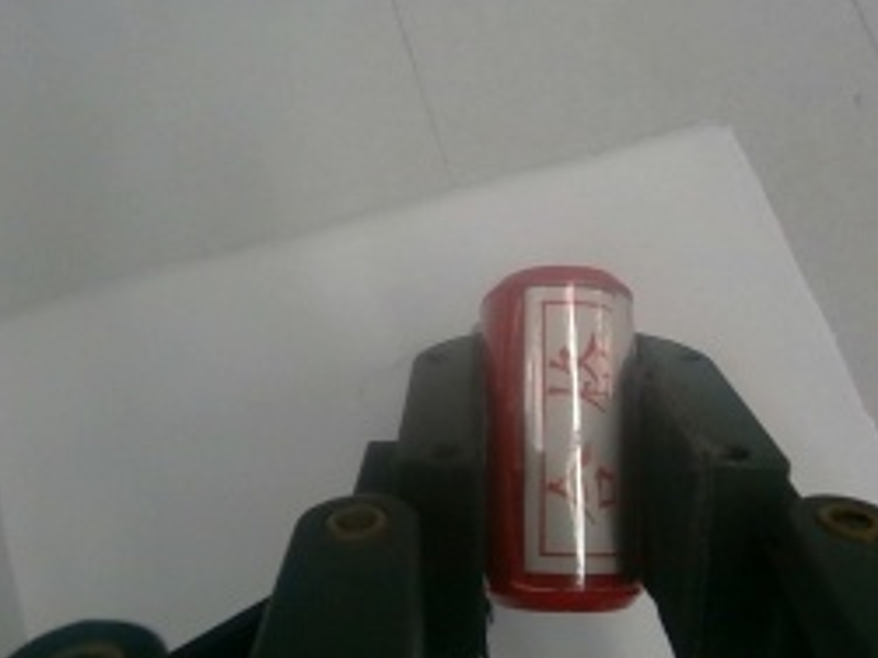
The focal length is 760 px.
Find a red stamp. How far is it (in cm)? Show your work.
Pixel: (557, 442)
Opposite edges: (557, 267), (561, 610)
Size in pixels = sqrt((561 - 557)**2 + (610 - 267)**2) = 343 px
Real size ~ 4.0 cm
Depth = focal length * real size / size in pixels = 760 * 4.0 / 343 = 8.9 cm
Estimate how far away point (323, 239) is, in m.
0.141
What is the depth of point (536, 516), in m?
0.087
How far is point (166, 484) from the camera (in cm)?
13.1
